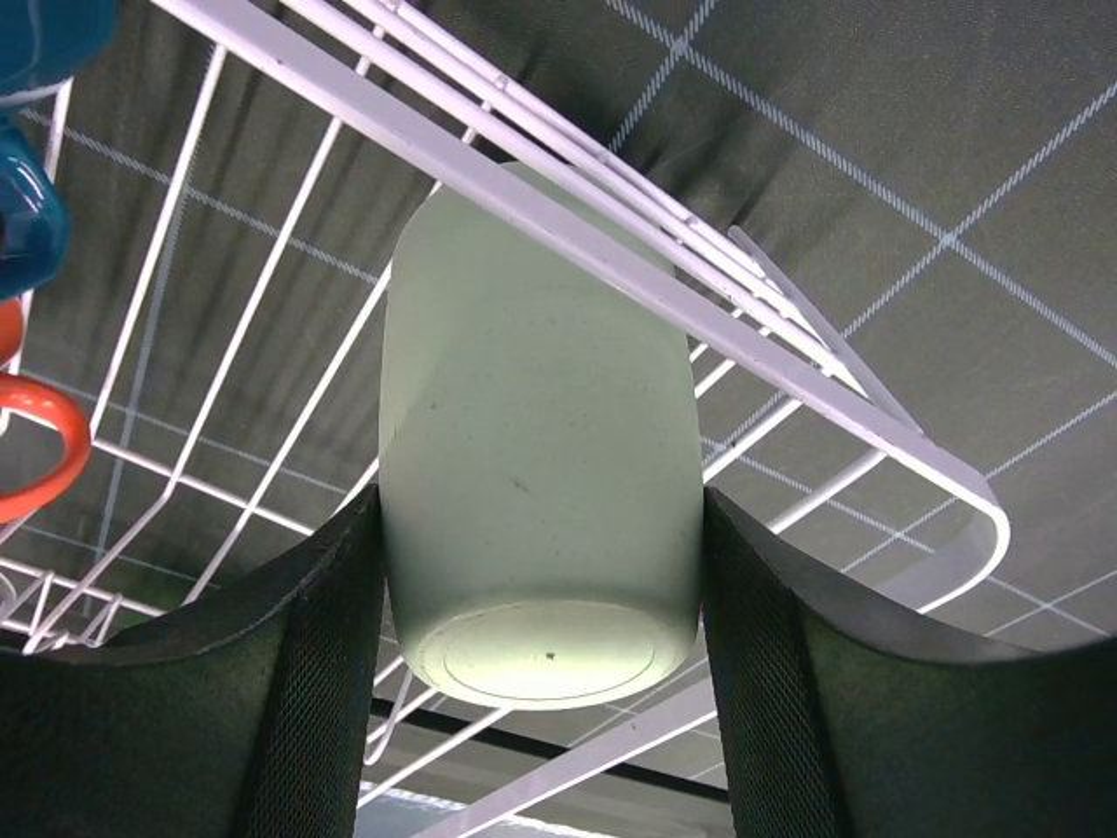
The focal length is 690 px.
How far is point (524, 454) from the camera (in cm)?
11.3
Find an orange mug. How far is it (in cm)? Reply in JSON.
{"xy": [28, 397], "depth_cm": 20.8}
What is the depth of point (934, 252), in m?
0.215
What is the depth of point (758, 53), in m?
0.179
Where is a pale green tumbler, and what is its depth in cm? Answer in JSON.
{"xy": [541, 454], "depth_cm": 11.3}
